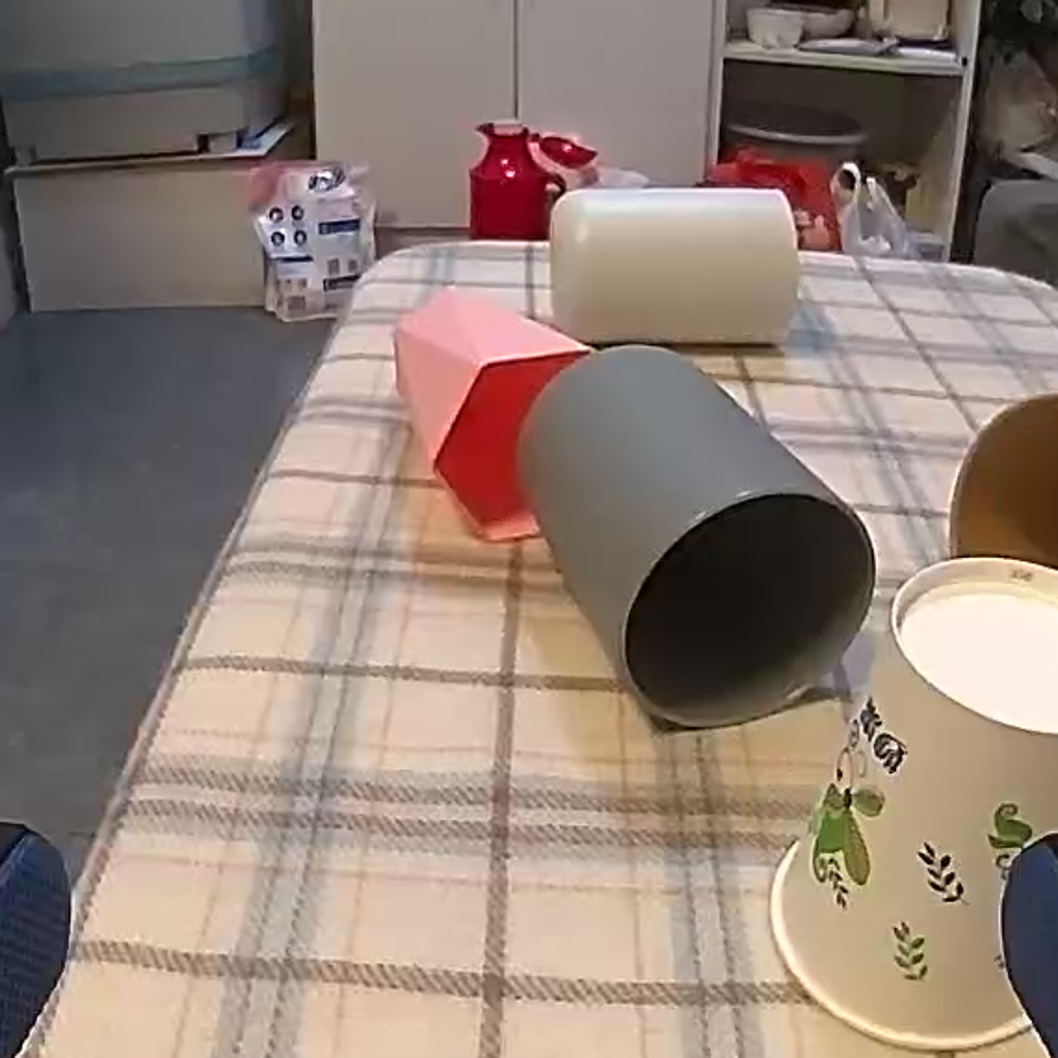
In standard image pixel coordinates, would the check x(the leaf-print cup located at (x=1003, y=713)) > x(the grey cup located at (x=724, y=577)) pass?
Yes
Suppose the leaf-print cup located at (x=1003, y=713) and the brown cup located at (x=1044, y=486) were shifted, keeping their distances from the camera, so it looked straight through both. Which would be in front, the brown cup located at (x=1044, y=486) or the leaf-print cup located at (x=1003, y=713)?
The leaf-print cup
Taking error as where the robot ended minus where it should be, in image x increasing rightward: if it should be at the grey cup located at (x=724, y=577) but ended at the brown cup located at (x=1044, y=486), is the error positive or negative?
Positive
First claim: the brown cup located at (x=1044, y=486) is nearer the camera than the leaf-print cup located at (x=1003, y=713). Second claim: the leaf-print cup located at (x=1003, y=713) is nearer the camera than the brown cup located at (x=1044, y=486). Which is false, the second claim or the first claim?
The first claim
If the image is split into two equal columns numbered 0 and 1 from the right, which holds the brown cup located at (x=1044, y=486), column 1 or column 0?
Column 0
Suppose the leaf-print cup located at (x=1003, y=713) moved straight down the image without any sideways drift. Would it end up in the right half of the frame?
Yes
